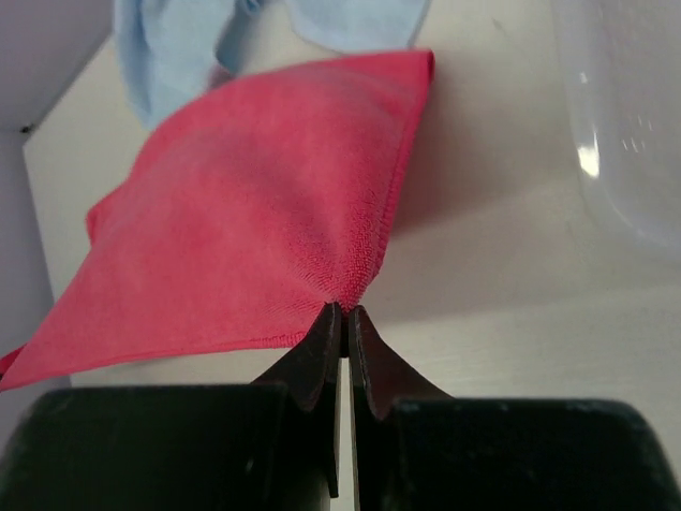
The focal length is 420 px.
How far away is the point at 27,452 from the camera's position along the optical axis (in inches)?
1.22

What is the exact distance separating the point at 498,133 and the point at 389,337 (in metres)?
0.175

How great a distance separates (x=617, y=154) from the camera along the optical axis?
24.0cm

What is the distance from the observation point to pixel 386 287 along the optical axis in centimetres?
34.3

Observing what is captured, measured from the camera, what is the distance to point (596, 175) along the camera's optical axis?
24.7 cm

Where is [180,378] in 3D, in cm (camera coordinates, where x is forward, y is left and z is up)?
(53.9, 20.5, -15.7)

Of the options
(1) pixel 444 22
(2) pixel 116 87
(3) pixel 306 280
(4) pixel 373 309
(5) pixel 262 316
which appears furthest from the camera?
(2) pixel 116 87

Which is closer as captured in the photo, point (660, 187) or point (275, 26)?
point (660, 187)

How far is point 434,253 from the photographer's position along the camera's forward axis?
315 mm

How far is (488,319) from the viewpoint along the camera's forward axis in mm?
294

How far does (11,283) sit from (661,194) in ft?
3.058

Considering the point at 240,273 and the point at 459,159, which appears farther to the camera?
the point at 459,159

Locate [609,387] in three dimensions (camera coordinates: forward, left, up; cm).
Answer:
(25.1, -16.5, -8.1)

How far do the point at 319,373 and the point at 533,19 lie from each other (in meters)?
0.276

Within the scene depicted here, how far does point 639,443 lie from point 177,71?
1.779 feet

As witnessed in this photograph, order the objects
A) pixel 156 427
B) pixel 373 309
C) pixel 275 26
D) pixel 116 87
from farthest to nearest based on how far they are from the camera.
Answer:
pixel 116 87, pixel 275 26, pixel 373 309, pixel 156 427

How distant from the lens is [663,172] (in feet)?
0.748

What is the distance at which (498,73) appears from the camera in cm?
27.7

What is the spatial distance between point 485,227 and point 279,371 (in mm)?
237

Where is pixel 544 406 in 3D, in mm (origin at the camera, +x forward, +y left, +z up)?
(33, -16, -12)

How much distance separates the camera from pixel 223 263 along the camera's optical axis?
23.9cm

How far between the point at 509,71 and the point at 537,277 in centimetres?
13.6

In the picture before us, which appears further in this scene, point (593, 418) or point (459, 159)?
point (459, 159)
